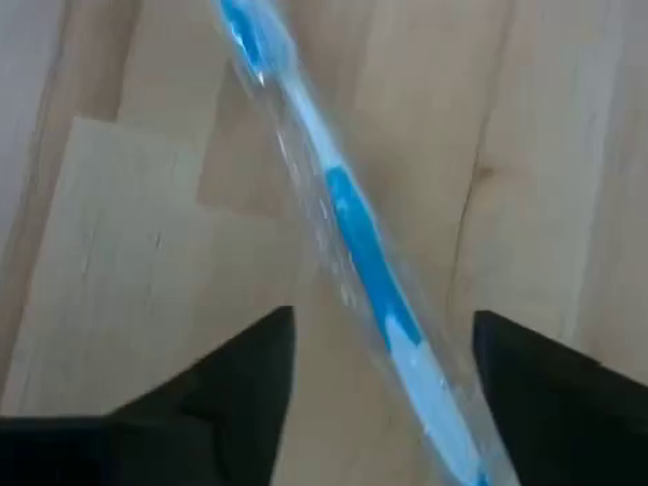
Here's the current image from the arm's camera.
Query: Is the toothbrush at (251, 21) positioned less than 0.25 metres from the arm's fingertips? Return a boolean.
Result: True
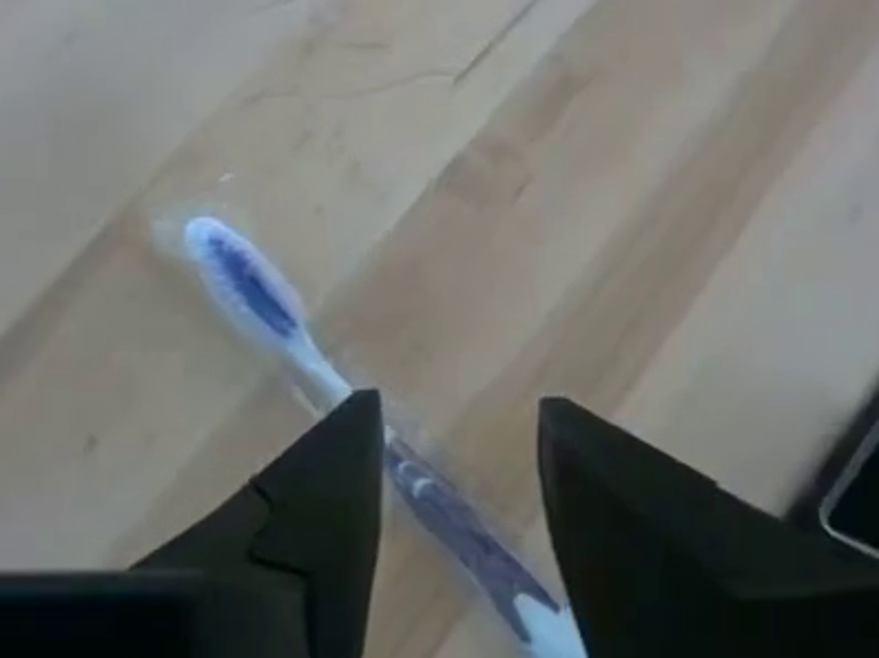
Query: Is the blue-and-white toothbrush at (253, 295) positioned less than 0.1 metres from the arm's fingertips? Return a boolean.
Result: True
